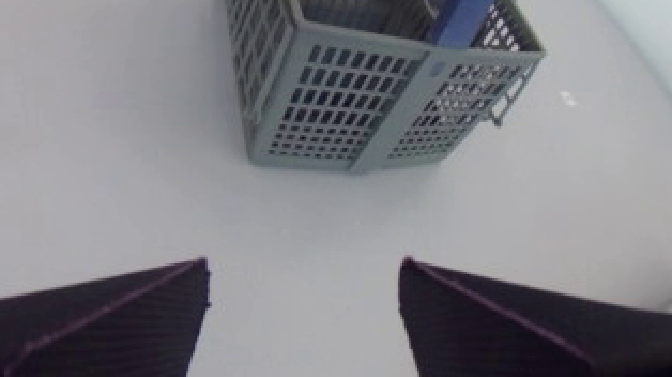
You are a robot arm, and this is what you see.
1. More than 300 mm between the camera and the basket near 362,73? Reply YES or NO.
NO
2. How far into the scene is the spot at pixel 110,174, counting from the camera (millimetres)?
The spot at pixel 110,174 sits about 255 mm away.
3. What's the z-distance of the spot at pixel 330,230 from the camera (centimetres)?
28.8 cm or so.
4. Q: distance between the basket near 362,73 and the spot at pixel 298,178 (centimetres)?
Looks like 9.2 cm.
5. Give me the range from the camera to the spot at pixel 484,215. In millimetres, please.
About 335 mm from the camera.
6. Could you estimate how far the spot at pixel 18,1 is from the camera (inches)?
Approximately 11.4 in.
